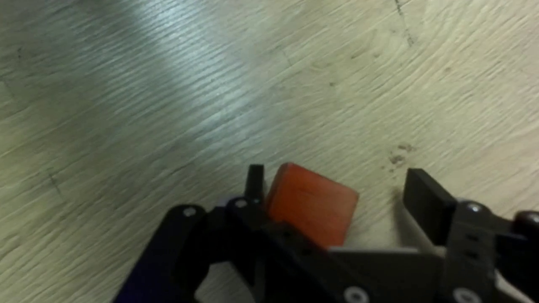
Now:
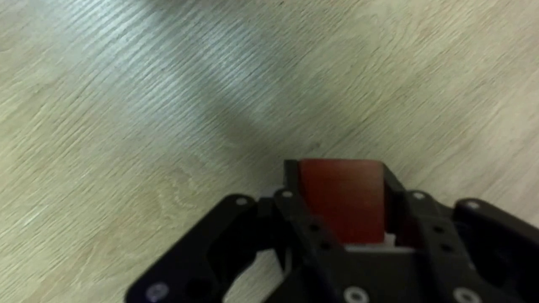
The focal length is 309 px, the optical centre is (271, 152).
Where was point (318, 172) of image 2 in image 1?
moved
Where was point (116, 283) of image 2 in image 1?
out of view
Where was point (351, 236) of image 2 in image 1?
moved
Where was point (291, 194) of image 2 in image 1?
on the gripper
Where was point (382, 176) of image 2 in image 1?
on the gripper
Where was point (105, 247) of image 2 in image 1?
out of view
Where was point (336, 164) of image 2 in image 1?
moved
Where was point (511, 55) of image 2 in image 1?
out of view
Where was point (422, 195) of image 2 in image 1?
on the gripper
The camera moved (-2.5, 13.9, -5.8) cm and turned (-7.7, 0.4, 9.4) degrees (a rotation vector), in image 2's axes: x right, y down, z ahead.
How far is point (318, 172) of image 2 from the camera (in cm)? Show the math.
In image 1: it moved, so can't triangulate
Depth ≈ 15.1 cm
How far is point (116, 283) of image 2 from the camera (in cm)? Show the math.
In image 1: out of view, so can't triangulate
Depth ≈ 24.5 cm
